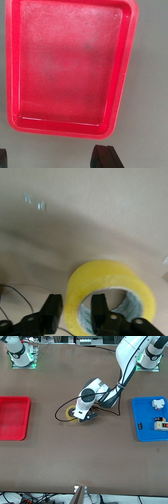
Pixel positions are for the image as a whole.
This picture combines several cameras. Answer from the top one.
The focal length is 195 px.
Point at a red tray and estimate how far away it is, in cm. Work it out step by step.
Location: (13, 58)
Edge pixels: (6, 56), (127, 68)
Span in the image = √((127 - 6)² + (68 - 56)²) = 122 px
Physical span ≈ 26.5 cm
Depth = focal length · physical span / span in the image = 195 · 26.5 / 122 = 42.4 cm
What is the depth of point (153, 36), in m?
0.421
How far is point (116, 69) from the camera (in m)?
0.440
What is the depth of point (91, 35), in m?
0.425
